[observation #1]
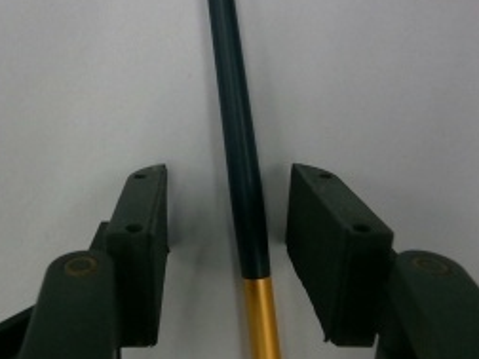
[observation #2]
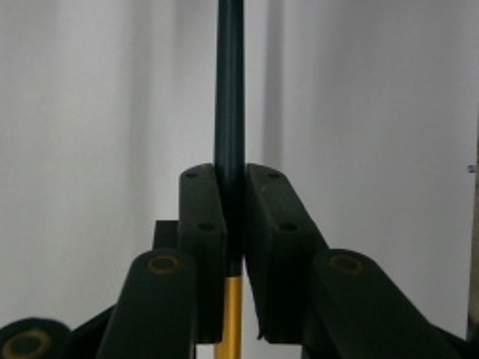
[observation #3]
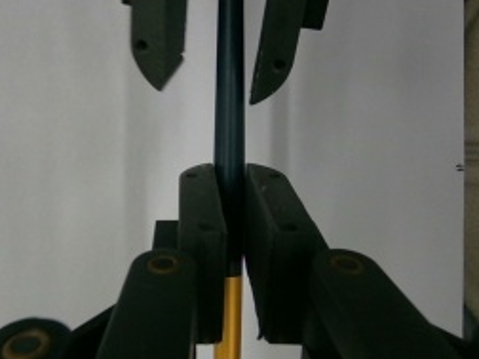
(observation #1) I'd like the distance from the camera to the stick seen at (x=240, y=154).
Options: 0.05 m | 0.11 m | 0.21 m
0.11 m
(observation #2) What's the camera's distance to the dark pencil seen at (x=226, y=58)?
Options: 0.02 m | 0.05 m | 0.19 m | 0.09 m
0.09 m
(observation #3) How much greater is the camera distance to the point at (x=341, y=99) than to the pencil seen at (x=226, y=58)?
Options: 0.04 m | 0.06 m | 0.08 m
0.08 m
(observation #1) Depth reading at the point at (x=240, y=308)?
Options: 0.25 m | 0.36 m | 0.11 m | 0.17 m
0.11 m
